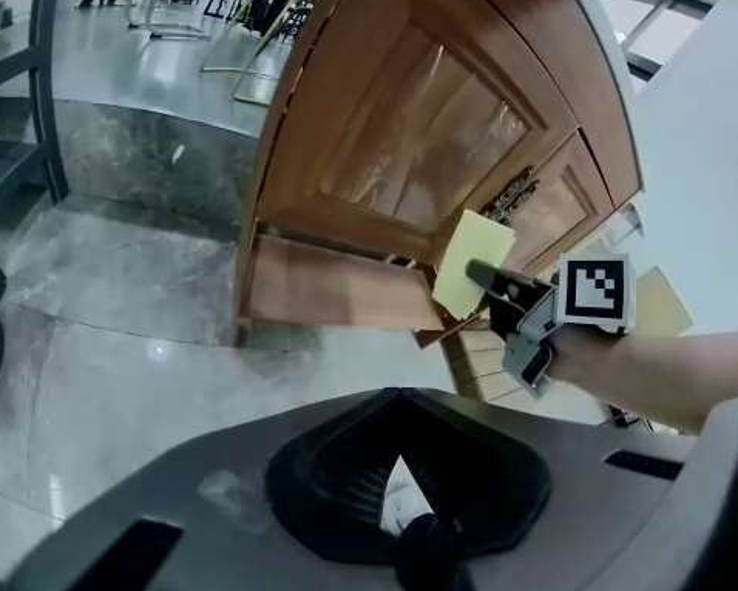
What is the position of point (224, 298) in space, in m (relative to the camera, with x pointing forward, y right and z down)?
(0.554, -0.366, 0.012)

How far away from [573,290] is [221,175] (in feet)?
2.455

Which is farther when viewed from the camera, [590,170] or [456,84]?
[590,170]

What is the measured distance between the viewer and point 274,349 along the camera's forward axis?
55.5cm

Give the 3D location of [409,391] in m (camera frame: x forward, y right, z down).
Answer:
(0.105, 0.018, 0.045)

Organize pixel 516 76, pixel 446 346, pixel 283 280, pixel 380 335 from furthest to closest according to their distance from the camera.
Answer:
pixel 446 346 → pixel 380 335 → pixel 283 280 → pixel 516 76

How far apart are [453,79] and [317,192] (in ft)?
0.548

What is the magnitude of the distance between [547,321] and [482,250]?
5.09 inches

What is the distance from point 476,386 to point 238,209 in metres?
0.922

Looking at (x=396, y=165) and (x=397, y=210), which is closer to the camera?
(x=396, y=165)

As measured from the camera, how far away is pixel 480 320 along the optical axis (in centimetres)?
75.4

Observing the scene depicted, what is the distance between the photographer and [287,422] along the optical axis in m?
0.074

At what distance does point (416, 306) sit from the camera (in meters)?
0.687

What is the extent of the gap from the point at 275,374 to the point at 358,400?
50.1cm

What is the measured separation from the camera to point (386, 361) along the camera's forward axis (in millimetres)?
687

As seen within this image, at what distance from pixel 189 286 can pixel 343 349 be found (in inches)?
17.06

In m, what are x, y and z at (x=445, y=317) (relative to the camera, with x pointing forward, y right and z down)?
(0.704, 0.237, 0.070)

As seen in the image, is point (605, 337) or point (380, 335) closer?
point (605, 337)

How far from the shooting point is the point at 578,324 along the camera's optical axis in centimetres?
17.2

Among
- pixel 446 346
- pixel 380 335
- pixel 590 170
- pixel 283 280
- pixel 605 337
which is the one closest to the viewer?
pixel 605 337

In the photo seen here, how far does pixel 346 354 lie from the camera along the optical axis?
0.639m

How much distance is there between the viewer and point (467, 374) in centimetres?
73.3

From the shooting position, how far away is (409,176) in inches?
8.96
